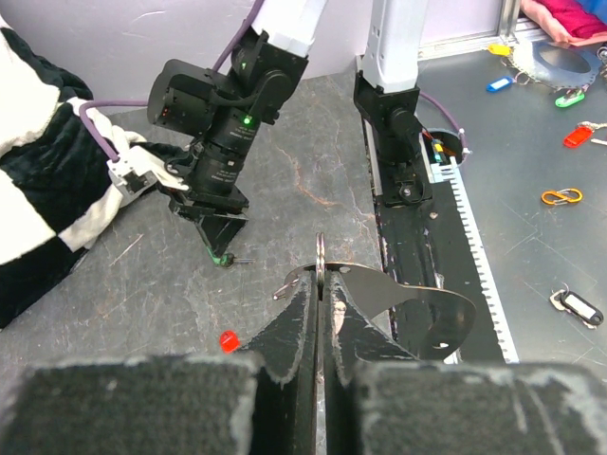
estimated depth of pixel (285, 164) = 27.3 in
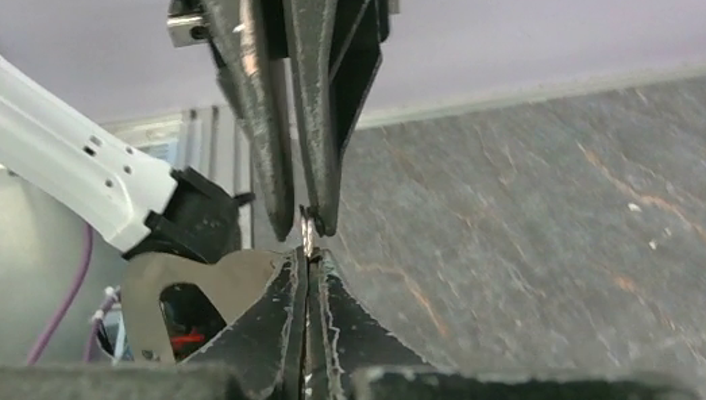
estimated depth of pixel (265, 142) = 5.6 in
